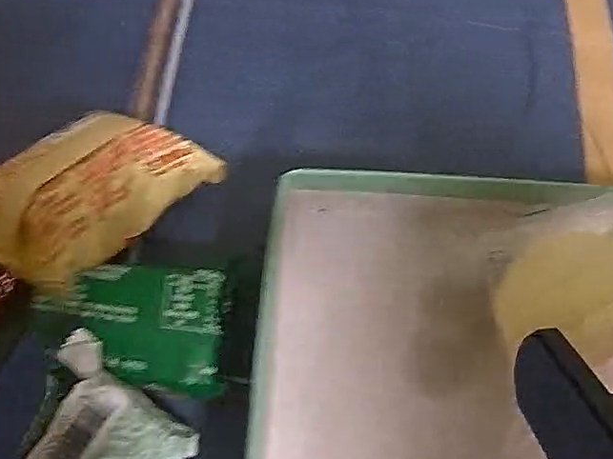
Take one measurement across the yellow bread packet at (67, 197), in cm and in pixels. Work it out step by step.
True size ≈ 4.6 cm
Edge pixels: (34, 144), (107, 258)
Size in the image = √((107 - 34)² + (258 - 144)²) = 135 px
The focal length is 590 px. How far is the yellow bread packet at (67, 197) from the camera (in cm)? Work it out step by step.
Distance = focal length · true size / size in the image = 590 · 4.6 / 135 = 20.1 cm
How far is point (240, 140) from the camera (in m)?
0.242
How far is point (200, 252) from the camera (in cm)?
22.3
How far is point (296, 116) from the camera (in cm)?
24.6
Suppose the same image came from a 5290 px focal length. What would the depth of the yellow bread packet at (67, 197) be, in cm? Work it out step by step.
Distance = focal length · true size / size in the image = 5290 · 4.6 / 135 = 180.3 cm
